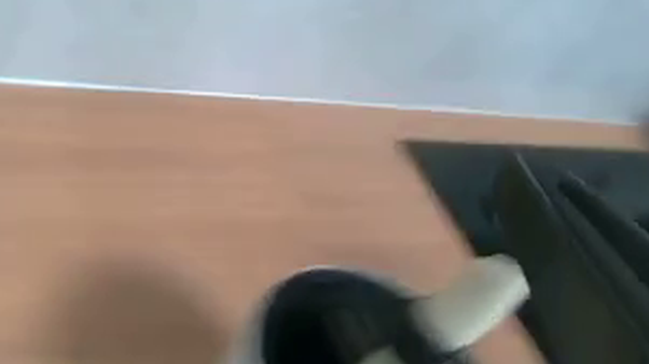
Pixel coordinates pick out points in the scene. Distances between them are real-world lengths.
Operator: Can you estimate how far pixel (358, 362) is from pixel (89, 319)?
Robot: about 25.4 cm
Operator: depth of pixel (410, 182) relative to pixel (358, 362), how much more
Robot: about 49.7 cm
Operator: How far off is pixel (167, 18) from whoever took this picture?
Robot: about 74.9 cm
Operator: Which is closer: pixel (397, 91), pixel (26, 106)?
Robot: pixel (26, 106)
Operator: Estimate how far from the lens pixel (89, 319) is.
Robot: about 53.7 cm
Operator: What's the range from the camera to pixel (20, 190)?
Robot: about 59.2 cm
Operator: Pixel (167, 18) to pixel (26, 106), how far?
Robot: about 18.2 cm
